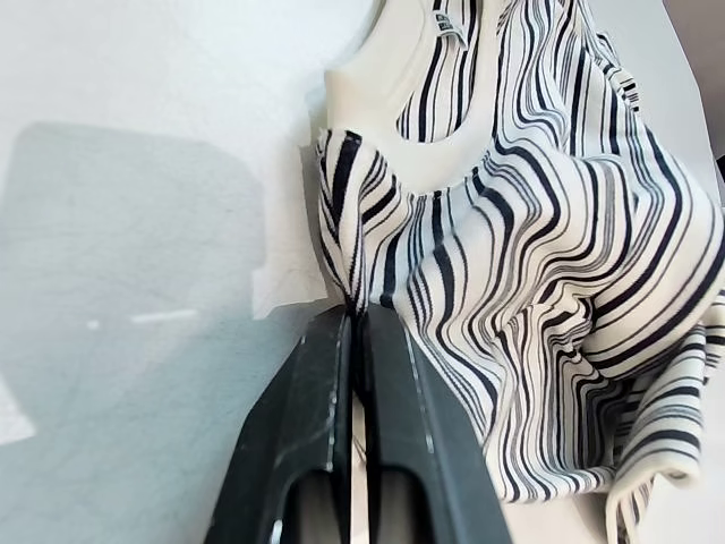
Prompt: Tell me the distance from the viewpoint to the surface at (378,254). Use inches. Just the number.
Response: 4.0

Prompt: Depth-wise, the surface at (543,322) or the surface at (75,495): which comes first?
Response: surface at (75,495)

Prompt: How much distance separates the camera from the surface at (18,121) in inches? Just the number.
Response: 2.8

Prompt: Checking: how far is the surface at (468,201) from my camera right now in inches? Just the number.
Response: 4.7

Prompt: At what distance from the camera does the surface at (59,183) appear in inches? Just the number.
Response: 2.9

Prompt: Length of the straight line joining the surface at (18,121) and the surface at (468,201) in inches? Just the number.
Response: 4.7

